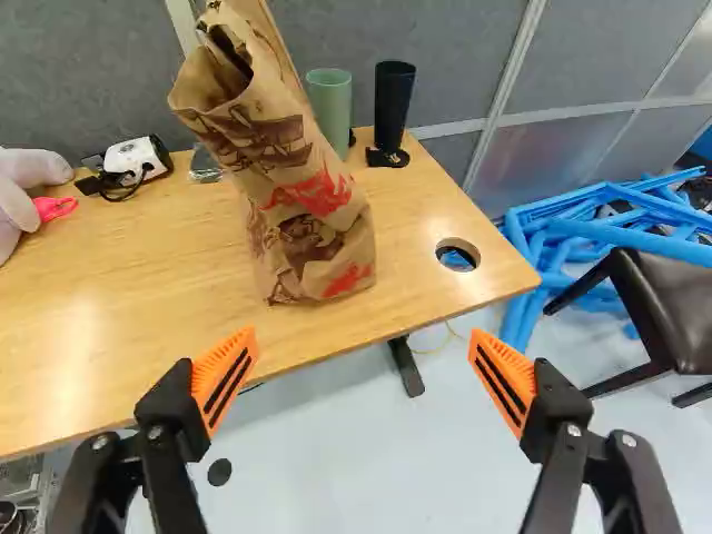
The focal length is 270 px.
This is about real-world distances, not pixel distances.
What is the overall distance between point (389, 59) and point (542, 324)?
3.865 feet

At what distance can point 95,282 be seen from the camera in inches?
16.18

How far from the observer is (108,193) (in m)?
0.532

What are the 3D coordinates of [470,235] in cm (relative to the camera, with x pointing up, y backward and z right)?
(8.1, -50.6, 19.7)

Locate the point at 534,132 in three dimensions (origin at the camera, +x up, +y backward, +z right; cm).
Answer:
(58.3, -105.8, 67.4)

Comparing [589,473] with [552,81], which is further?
[552,81]

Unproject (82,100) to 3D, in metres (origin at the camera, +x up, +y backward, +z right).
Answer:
(0.371, -0.527, -0.592)

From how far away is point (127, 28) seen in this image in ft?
1.561

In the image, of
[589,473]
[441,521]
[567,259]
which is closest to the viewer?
[589,473]

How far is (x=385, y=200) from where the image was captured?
0.559 m

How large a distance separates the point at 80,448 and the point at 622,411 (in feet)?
4.746

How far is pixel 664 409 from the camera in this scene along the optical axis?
3.192 feet

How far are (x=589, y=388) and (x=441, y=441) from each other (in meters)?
0.556

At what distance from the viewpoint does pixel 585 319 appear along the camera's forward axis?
47.48 inches

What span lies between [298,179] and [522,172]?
1.309 metres

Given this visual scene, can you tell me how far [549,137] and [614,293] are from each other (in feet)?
2.297

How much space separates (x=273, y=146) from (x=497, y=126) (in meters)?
1.029

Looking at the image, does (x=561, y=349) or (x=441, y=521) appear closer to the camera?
(x=441, y=521)

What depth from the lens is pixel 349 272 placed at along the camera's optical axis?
14.32 inches

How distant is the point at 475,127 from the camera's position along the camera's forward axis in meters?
0.927

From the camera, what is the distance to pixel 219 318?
383 mm

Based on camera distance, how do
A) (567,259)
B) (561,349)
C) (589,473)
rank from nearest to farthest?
(589,473) < (561,349) < (567,259)

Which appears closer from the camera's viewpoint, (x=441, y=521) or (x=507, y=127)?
(x=441, y=521)
